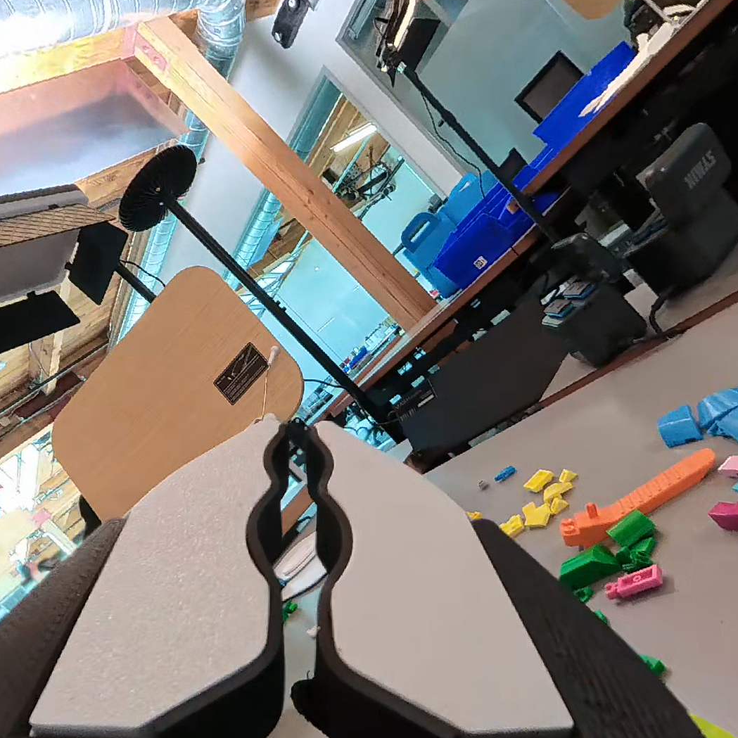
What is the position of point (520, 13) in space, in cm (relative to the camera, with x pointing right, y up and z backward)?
(77.3, 185.6, -362.7)

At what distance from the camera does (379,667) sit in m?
0.066

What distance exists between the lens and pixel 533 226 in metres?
1.798

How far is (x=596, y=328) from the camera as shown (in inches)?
18.44

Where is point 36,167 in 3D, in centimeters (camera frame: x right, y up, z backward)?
(-153.4, 86.9, -259.3)

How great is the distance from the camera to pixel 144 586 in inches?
2.93

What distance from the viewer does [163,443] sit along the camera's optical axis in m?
0.688

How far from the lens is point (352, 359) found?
4892mm

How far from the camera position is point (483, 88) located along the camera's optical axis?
386.3 centimetres

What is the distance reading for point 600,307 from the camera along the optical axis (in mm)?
465

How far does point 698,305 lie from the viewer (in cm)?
43.7

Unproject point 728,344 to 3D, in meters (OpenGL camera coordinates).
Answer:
(0.197, 0.006, -0.354)

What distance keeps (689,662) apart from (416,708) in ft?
0.531
